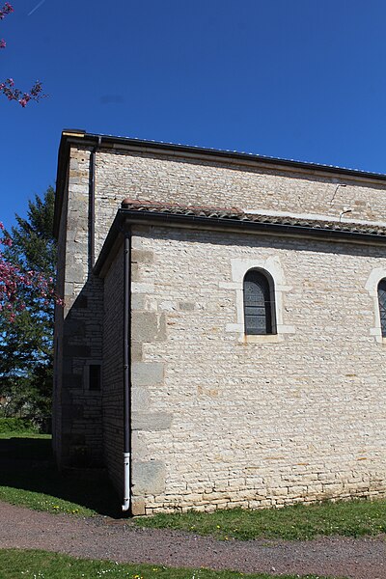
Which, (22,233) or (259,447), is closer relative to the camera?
(259,447)

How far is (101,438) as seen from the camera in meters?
10.6

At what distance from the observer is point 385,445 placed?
8.61 metres

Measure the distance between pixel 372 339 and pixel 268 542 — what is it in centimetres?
433

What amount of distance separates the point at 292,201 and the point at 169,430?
801cm

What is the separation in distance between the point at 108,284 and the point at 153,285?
2700 millimetres

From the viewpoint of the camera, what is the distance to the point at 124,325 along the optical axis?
7984 mm

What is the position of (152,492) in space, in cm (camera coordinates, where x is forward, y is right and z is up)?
(721, -58, -296)

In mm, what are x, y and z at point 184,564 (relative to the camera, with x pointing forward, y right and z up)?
(5289, -88, -2934)

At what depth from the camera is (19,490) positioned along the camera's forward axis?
9070 millimetres

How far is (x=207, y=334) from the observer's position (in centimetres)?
799

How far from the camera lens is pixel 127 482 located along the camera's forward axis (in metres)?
7.20

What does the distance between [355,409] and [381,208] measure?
781 centimetres

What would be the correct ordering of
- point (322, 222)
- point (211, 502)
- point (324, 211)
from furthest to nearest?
point (324, 211) → point (322, 222) → point (211, 502)

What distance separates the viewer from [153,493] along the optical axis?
7211 millimetres

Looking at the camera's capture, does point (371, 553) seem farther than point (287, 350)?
No

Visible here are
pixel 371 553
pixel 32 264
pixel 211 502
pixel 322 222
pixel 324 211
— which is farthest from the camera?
pixel 32 264

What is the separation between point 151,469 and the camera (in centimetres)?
727

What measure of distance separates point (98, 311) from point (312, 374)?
5023 millimetres

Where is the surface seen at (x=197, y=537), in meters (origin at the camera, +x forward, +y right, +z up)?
(6.19, 0.05, -3.11)

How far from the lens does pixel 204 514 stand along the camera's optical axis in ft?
23.6

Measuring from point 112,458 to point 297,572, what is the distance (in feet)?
15.4

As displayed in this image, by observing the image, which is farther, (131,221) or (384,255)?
(384,255)
